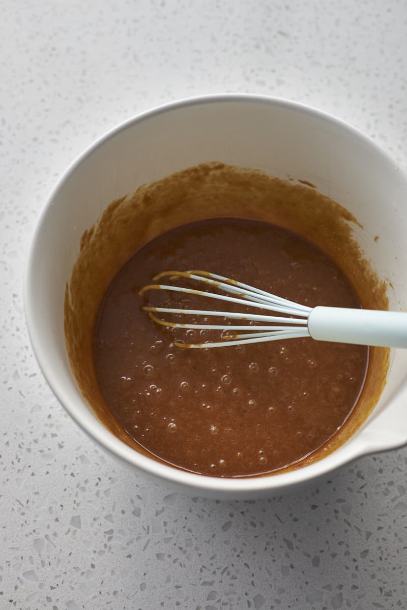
Query: How far are the chocolate batter located at (226, 379) and the whisk wire located at (239, 299) from each other? (in millimeters) No need to be exact.
Result: 54 mm.
Query: Depth reading at the chocolate batter located at (226, 379)? (in millimeters) No need to be exact.
Result: 585 mm.
Query: Give me the depth of the whisk wire located at (239, 299). (in millimeters) No need to be exact.
Result: 592 mm.
Query: Find the depth of the spot at (97, 353). (in millimeters) No need to be exact.
Result: 596 mm.
Query: Estimate the camera's range to the spot at (105, 161). (in millimeters) No need to be exact.
Result: 545 mm.
Query: At what distance from the camera does the spot at (308, 438) appear? (in millimeters) No need to be exact.
Result: 571 mm.
Query: Does the spot at (195, 379) fall at a range of less than 300 mm from the camera?
Result: No.
